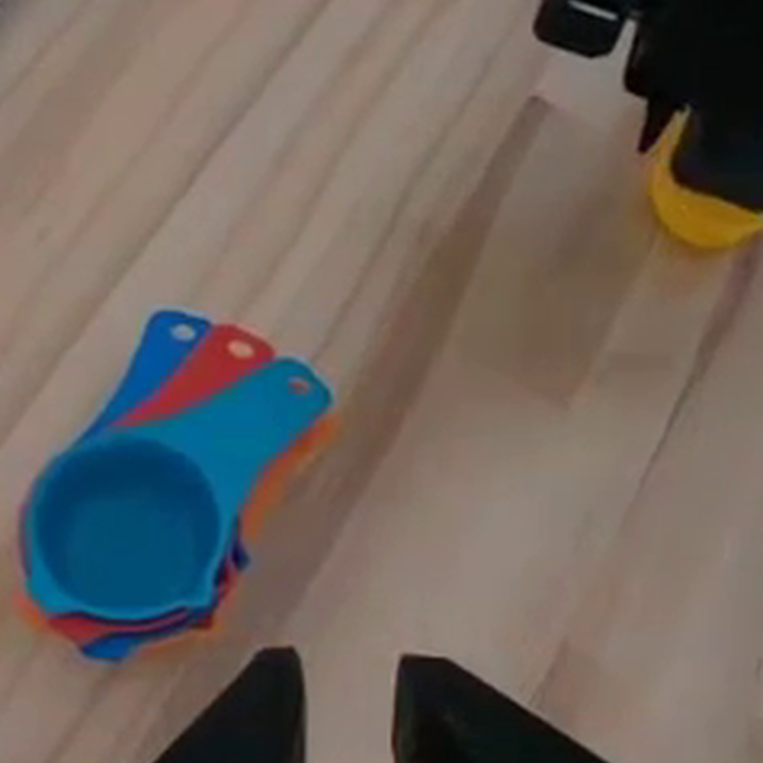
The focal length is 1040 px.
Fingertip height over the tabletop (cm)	32.4
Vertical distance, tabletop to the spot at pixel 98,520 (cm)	5.1
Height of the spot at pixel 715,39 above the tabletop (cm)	18.6
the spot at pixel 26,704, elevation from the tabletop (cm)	0.0
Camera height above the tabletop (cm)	43.1
